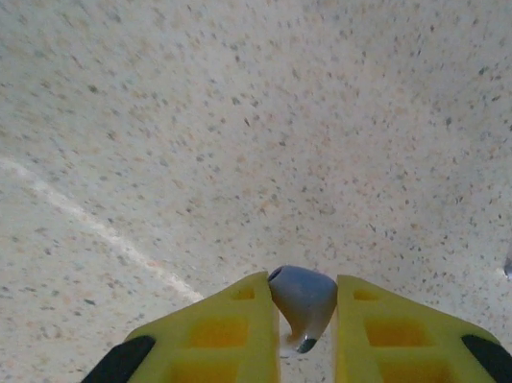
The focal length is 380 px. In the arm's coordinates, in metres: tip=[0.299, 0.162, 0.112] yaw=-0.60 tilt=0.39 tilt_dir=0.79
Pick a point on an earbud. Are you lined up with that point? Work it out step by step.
Earbud: pixel (304, 294)
Where the gripper would land: (305, 296)
Error right in the image ≈ -0.001 m
Error up in the image ≈ 0.004 m
Image right, in the arm's axes = (cos(yaw), sin(yaw)) = (cos(-0.60), sin(-0.60)) = (0.825, -0.565)
Image up, in the arm's axes = (-sin(yaw), cos(yaw)) = (0.565, 0.825)
Move = error right × image right + error up × image up = -0.001 × (0.825, -0.565) + 0.004 × (0.565, 0.825) = (0.001, 0.004) m
Goal = tip + move = (0.299, 0.162) + (0.001, 0.004) = (0.300, 0.166) m
Length of the move = √(0.001² + 0.004²) = 0.004 m
Lined up (within 0.02 m)? 0.004 < 0.02, so yes
